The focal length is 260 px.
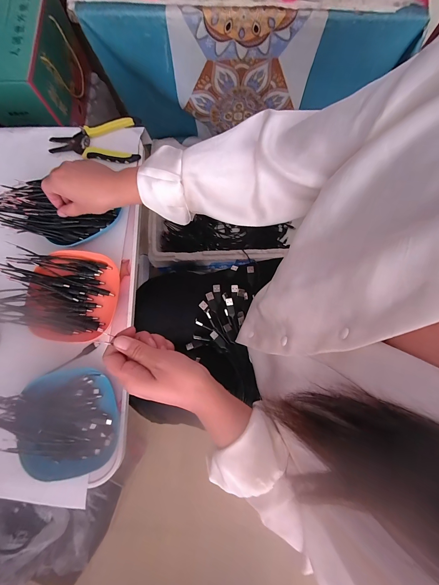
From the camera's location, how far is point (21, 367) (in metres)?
0.406

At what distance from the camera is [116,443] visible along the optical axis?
38.1 cm

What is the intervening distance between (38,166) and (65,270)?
216 millimetres

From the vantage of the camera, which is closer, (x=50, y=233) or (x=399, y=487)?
(x=399, y=487)

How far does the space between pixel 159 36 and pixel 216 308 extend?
23.39 inches

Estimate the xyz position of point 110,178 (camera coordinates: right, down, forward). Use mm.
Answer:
(-154, -161, 360)

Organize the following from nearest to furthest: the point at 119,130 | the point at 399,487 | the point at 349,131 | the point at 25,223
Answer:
1. the point at 399,487
2. the point at 349,131
3. the point at 25,223
4. the point at 119,130

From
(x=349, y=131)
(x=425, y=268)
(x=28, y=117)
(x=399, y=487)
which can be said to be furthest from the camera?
(x=28, y=117)

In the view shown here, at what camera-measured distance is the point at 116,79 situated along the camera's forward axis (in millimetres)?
653

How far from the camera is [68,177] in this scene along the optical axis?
1.136 ft

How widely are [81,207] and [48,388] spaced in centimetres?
26.8

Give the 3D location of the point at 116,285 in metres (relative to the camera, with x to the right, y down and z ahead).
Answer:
(-0.167, -0.012, 0.418)

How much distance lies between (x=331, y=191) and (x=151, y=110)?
28.79 inches

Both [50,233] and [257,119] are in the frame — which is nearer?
[257,119]

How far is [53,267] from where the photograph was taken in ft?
1.320

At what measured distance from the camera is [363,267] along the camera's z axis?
0.710 feet

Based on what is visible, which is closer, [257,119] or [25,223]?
[257,119]

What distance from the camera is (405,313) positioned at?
0.612 ft

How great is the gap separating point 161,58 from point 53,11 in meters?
0.312

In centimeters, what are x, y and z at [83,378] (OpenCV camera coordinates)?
(-20.5, 12.9, 39.1)

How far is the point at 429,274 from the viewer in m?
0.173

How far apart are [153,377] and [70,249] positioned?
10.72 inches

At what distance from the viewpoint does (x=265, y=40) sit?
1.834 ft
